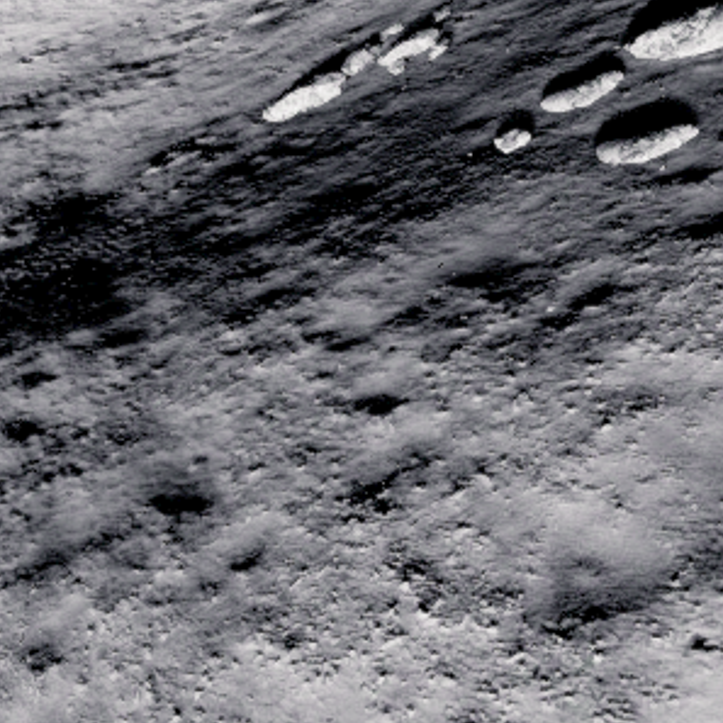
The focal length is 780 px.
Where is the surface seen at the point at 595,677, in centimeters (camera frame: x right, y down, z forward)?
(146, 196, 577)

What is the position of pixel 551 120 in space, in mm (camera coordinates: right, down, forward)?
(2684, -3493, 11064)

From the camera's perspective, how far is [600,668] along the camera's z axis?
5.80 meters

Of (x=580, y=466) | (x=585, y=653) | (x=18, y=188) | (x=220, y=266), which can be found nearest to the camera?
(x=585, y=653)

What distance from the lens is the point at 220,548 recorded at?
8.03 meters

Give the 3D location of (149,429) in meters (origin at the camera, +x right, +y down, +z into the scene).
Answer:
(-2.74, 0.81, 10.02)

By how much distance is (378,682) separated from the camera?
6.40 meters

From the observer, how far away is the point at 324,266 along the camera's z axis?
35.8ft

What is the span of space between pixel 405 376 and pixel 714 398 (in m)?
2.94

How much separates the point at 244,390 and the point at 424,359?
2411 millimetres

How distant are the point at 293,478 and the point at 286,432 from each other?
69cm

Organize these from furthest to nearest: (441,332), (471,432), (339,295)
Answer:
1. (339,295)
2. (441,332)
3. (471,432)

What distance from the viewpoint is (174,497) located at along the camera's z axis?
8.88 meters

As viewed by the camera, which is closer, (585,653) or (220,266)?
(585,653)

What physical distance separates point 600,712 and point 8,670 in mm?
5699

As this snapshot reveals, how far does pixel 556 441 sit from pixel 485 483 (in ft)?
2.26

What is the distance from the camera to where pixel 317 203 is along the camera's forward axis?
1263cm

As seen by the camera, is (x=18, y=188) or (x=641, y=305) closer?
(x=641, y=305)

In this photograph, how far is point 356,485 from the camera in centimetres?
777

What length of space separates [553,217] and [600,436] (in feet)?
10.7

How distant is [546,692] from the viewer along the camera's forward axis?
585cm

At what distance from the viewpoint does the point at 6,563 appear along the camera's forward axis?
9364 millimetres

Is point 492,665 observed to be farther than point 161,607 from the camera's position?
No
